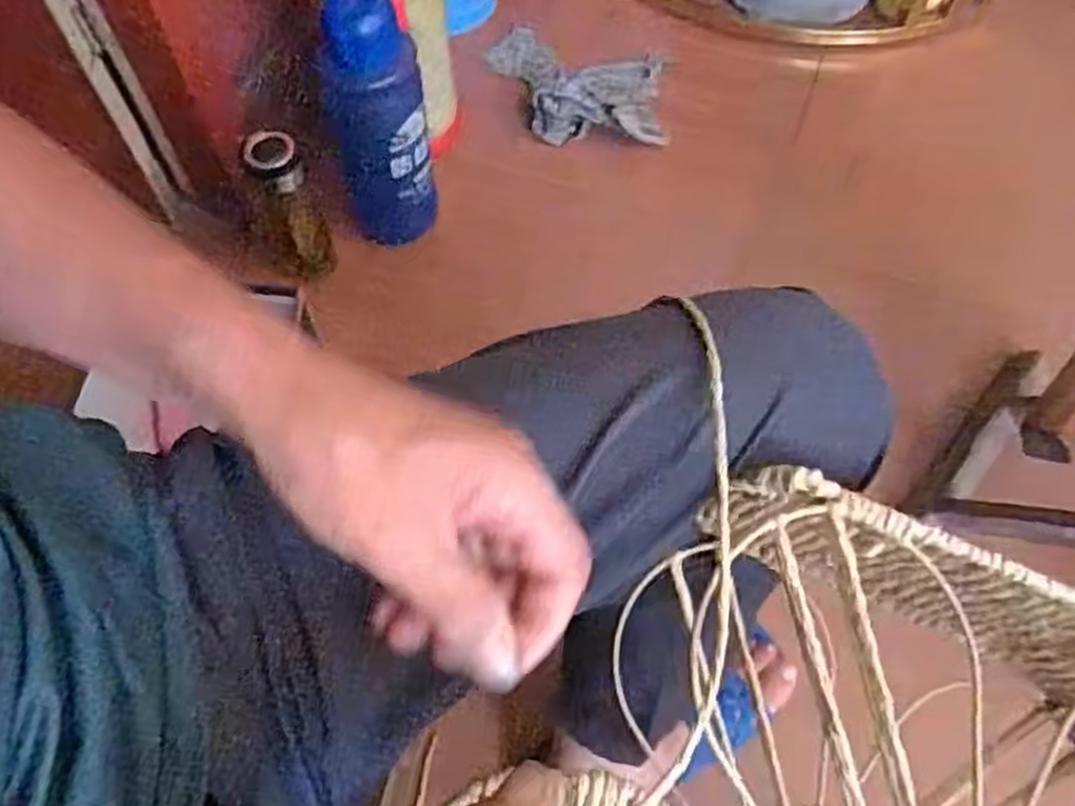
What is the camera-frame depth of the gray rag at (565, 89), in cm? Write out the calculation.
Opposite edges: (485, 59), (658, 98)
True size across the view: about 24.1 cm
Apparent size = sqrt((658 - 485)^2 + (98 - 59)^2) = 177 px
Focal length: about 820 px
Distance = focal length * true size / apparent size = 820 * 24.1 / 177 = 111.6 cm
